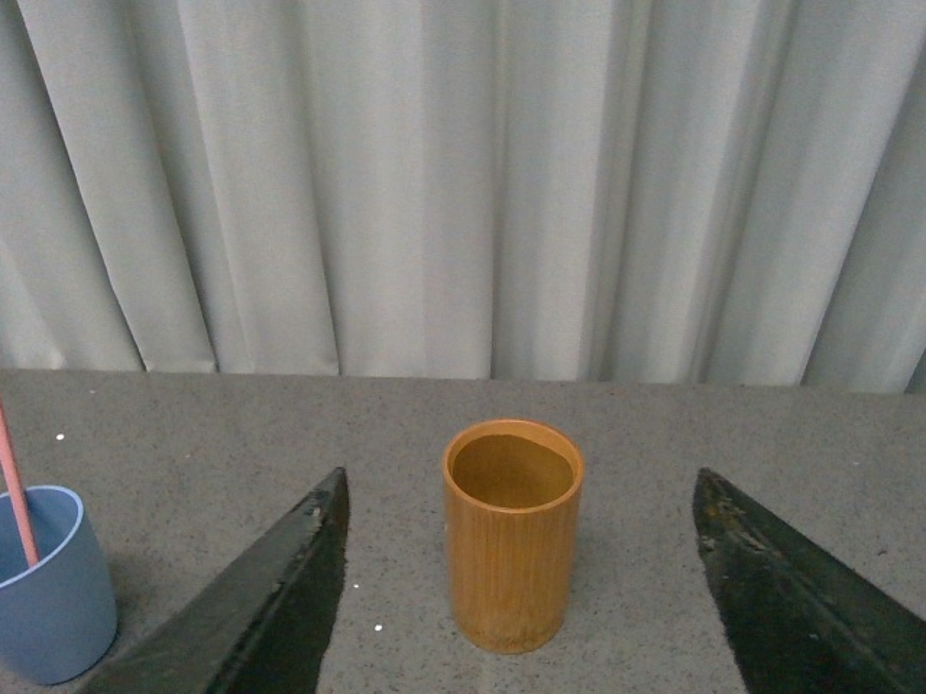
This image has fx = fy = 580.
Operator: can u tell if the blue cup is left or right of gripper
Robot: left
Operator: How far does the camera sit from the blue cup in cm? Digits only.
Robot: 32.2
